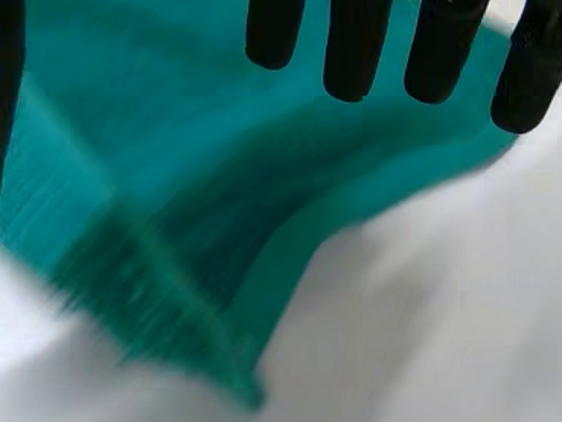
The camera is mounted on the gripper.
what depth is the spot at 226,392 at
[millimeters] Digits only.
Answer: 187
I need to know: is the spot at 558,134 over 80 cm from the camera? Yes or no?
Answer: No
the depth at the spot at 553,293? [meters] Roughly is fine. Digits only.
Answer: 0.27
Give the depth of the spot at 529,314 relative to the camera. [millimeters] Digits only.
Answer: 255
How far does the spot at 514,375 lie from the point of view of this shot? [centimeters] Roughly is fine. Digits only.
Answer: 23
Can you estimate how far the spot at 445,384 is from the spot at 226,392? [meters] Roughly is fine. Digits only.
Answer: 0.08
